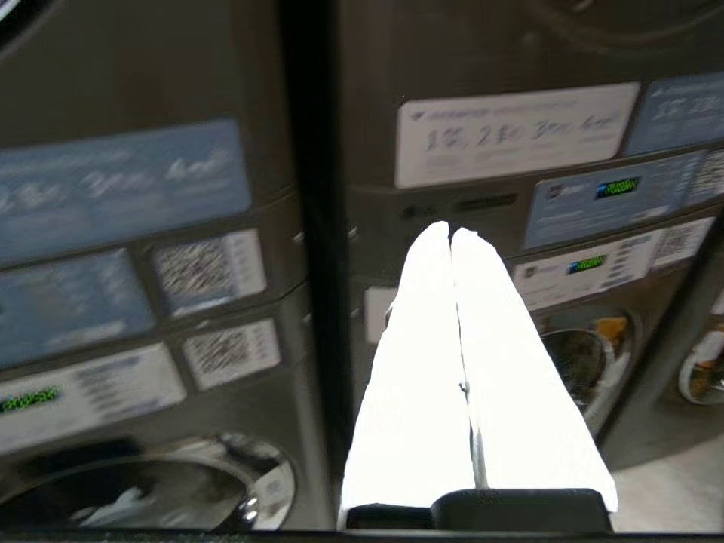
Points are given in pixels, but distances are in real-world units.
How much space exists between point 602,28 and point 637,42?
54 mm

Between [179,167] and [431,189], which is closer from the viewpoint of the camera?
[179,167]

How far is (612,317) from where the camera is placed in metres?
0.862

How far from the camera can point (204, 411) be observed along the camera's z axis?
0.676 metres

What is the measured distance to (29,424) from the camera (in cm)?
58.4

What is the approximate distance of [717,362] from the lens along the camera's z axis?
3.624ft

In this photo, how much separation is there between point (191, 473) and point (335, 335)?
0.314 m

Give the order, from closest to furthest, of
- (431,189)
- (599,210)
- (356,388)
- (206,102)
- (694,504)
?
(206,102)
(431,189)
(599,210)
(356,388)
(694,504)

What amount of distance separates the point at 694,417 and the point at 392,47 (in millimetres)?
1360

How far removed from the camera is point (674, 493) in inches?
53.92

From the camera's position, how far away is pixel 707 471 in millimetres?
1405

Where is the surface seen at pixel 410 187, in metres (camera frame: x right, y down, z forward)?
(0.054, -0.092, 0.541)

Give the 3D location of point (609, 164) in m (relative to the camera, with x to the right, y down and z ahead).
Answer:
(0.310, -0.134, 0.599)

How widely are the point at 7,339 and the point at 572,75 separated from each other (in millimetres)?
621

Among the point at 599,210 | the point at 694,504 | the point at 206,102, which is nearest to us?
the point at 206,102

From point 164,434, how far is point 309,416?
205 millimetres

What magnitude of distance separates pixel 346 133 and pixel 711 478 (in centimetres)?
158.0

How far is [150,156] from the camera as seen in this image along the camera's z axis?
444mm

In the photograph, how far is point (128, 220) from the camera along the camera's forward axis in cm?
47.2

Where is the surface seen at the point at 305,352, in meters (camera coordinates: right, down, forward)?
(-0.075, 0.110, 0.684)

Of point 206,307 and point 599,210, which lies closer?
point 206,307

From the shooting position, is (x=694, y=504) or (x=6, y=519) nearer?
(x=6, y=519)

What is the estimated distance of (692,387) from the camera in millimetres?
1150
